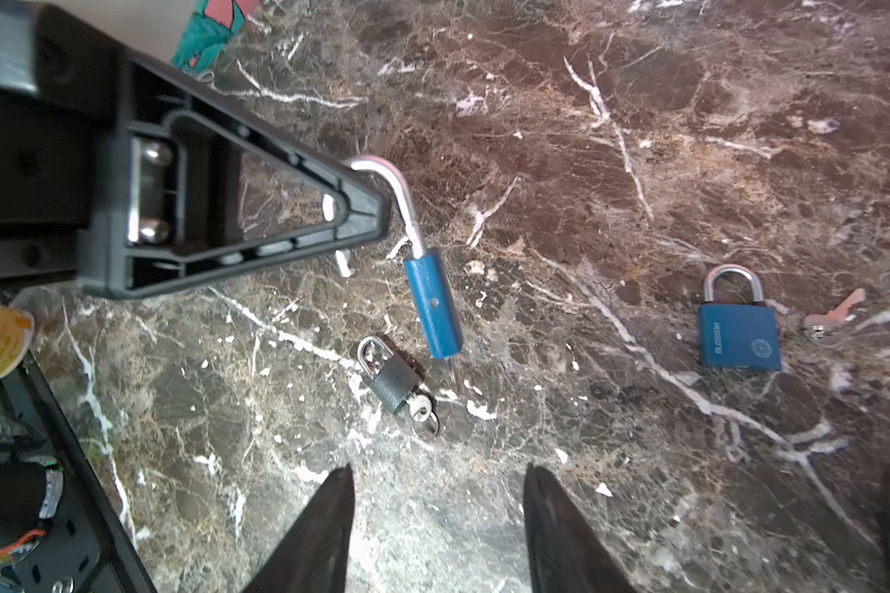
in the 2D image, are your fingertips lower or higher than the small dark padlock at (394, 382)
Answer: lower
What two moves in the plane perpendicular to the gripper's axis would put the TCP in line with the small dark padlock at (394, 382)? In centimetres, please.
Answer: left: 2.7 cm, down: 10.0 cm
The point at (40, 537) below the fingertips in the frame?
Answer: yes
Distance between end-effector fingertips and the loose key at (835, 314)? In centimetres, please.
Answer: 26.9 cm
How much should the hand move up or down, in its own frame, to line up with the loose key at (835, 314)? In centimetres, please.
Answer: down: 2.8 cm
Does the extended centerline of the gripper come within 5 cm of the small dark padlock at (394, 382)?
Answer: no
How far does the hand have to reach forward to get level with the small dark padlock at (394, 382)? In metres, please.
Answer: 0.148 m
